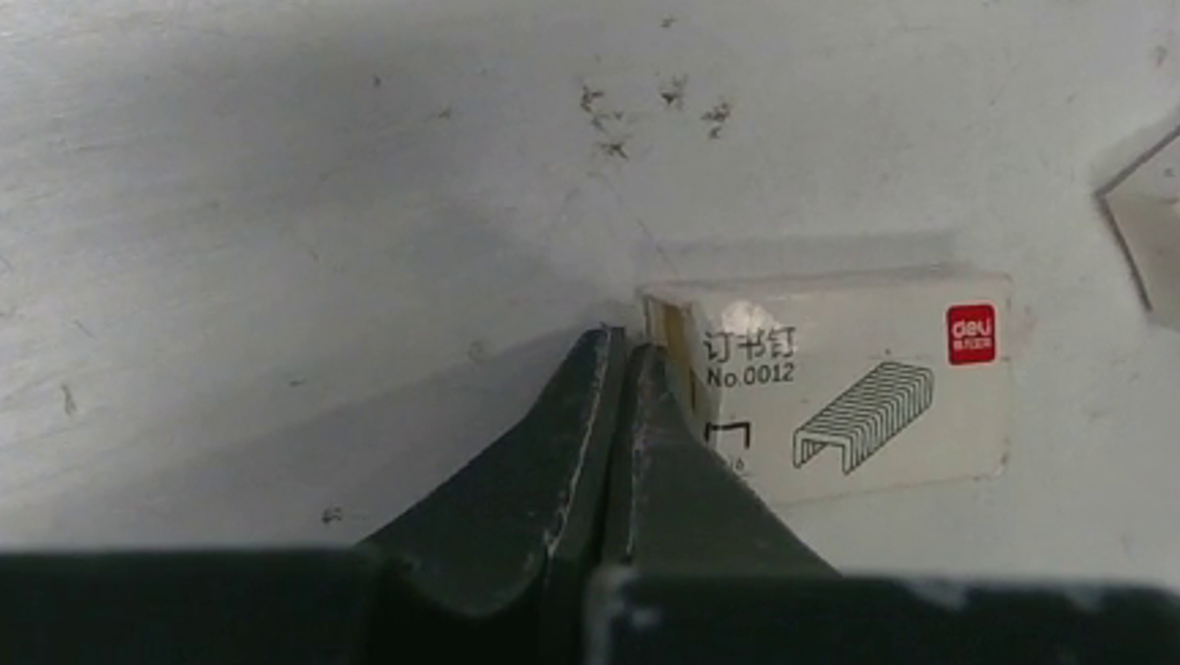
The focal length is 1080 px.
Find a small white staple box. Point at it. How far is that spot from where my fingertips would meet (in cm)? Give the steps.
Where the fingertips would meet: pixel (626, 364), depth ≈ 14.9 cm
Small white staple box: pixel (840, 385), depth ≈ 14.6 cm
Ahead = object depth − fingertip depth = 14.6 − 14.9 = -0.3 cm
Right of the fingertips ≈ 2.9 cm
Down from the fingertips ≈ 0.3 cm
Total distance = √(ahead² + right² + down²) = √((-0.3)² + 2.9² + 0.3²) = 2.9 cm
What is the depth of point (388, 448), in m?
0.143
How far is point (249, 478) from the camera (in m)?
0.137
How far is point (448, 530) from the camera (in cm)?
8.1
